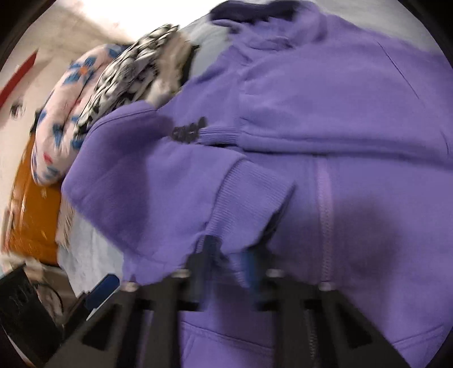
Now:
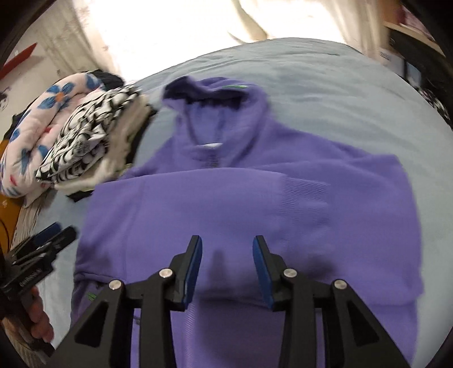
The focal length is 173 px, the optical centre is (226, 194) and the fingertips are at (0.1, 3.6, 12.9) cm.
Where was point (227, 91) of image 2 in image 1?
[278, 2]
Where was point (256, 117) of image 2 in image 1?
[316, 16]
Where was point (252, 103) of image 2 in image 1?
[306, 10]
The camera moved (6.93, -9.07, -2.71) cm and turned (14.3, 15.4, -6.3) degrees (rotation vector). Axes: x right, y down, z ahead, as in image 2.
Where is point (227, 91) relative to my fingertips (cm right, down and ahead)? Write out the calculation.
In image 1: (278, 2)
Lens distortion: too large to triangulate
Estimated depth ≈ 27.1 cm
Right of the camera ≈ 0.0 cm
Down from the camera ≈ -18.7 cm
Offset = (right, down, depth) - fingertips = (0.0, -18.7, 27.1) - (0.1, 3.6, 12.9) = (-0.1, -22.3, 14.2) cm
Between the fingers? no
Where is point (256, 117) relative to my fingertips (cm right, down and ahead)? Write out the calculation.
In image 1: (316, 16)
Lens distortion: too large to triangulate
Estimated depth ≈ 24.3 cm
Right of the camera ≈ 4.4 cm
Down from the camera ≈ -11.9 cm
Offset = (right, down, depth) - fingertips = (4.4, -11.9, 24.3) - (0.1, 3.6, 12.9) = (4.3, -15.5, 11.4) cm
Between the fingers? no
